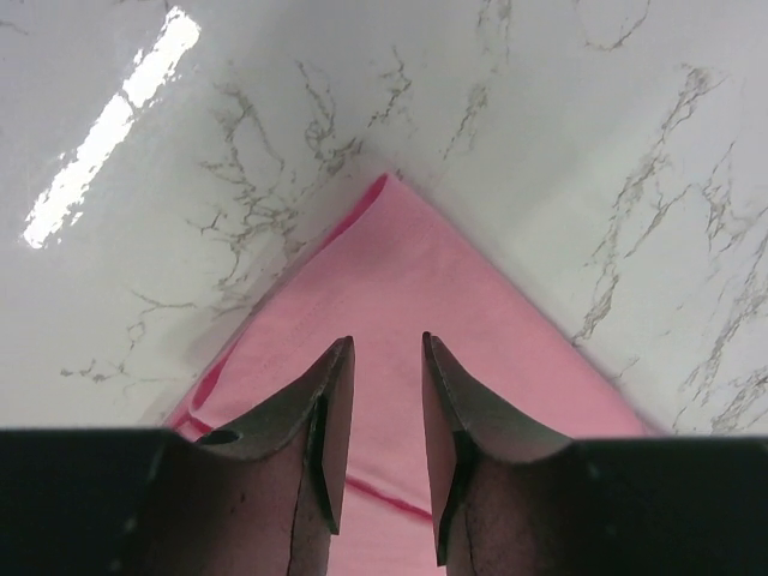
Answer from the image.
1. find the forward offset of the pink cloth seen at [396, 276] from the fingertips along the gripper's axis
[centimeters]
approx. 3.6 centimeters
